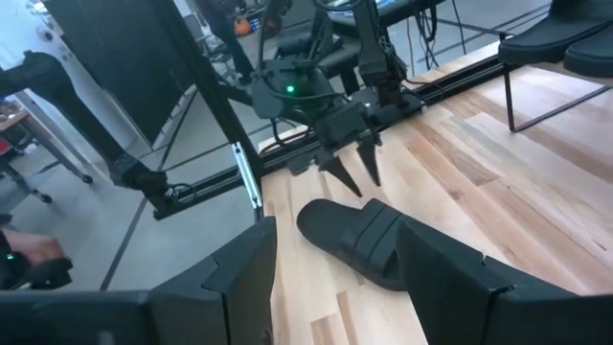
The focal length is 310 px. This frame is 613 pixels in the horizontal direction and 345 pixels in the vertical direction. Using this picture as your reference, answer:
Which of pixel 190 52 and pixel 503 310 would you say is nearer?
pixel 503 310

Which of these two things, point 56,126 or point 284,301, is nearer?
point 284,301

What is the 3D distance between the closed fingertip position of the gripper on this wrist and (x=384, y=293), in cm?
34.6

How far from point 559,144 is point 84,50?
13.377ft

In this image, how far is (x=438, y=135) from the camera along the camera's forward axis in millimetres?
635

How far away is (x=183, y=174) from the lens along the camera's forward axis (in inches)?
116.68

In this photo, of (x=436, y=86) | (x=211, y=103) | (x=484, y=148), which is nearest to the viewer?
(x=484, y=148)

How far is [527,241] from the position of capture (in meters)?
0.395

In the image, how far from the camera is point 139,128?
369.4cm

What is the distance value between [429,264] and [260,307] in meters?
0.046

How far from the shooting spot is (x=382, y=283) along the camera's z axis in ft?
1.333

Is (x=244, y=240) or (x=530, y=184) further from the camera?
(x=530, y=184)

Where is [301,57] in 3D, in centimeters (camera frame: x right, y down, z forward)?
(-0.9, -16.4, 43.6)

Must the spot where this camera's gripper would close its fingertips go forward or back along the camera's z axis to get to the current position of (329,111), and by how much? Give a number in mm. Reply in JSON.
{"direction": "forward", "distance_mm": 337}

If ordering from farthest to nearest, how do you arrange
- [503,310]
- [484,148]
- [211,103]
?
[211,103] → [484,148] → [503,310]

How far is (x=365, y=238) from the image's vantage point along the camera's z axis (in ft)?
1.397

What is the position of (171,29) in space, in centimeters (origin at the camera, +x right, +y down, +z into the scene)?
(-24.8, -26.6, 56.5)

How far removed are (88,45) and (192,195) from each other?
11.613 feet

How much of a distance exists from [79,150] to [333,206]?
406.2 cm

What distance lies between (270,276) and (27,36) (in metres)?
4.541

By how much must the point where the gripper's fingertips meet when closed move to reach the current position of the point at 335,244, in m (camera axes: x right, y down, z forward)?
(0.032, 0.087, 0.360)

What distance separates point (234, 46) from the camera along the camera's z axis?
4.313 meters

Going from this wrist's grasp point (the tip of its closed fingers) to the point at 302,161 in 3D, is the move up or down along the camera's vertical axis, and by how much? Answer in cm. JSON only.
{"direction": "up", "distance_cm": 3.9}

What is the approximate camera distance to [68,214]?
3.415 metres

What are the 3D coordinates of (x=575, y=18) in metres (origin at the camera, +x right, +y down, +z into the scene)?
(0.363, -0.212, 0.421)

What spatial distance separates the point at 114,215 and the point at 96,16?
2246mm

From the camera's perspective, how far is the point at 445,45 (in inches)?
128.72
